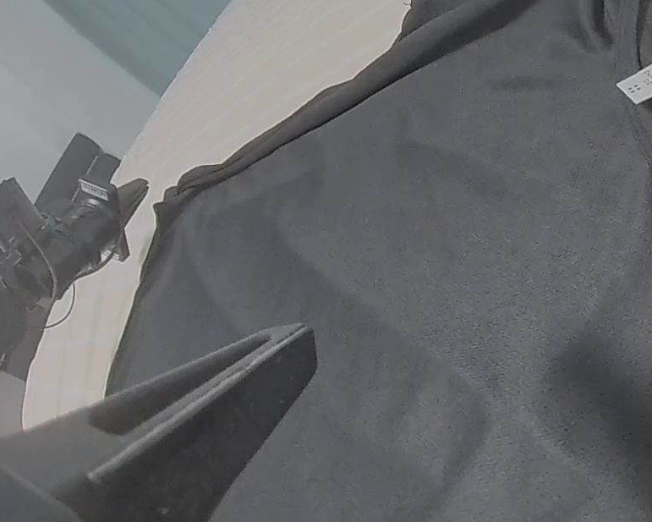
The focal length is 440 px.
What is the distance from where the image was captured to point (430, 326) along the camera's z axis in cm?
20.3

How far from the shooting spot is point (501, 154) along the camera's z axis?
8.02 inches

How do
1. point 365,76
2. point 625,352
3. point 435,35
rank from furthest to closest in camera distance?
1. point 365,76
2. point 435,35
3. point 625,352

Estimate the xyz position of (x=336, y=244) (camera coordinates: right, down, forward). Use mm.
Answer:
(7, -10, 281)

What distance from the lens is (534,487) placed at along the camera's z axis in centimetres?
14.0

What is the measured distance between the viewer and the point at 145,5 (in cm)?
203.2

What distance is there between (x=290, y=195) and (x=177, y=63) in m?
2.371

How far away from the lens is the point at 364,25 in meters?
0.424

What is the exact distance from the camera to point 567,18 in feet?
0.627

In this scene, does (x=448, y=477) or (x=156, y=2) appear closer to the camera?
(x=448, y=477)

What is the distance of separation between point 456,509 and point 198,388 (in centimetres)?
12.4

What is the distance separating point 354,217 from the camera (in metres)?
0.277

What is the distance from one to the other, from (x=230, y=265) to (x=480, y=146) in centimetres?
23.6

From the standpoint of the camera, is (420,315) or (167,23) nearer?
(420,315)

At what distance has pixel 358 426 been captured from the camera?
0.215 metres

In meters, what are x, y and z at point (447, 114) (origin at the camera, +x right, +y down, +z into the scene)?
(0.070, -0.085, 0.246)

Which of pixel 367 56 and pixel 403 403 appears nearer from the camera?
pixel 403 403

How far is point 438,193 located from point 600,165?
9.0 centimetres

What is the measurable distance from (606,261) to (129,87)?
9.316 feet

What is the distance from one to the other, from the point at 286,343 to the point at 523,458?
0.338 ft

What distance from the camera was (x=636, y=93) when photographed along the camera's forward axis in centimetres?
14.7

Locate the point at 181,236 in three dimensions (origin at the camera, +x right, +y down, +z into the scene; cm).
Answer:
(-15.6, -2.1, 50.1)

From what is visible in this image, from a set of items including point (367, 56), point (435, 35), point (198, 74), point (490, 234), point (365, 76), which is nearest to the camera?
point (490, 234)
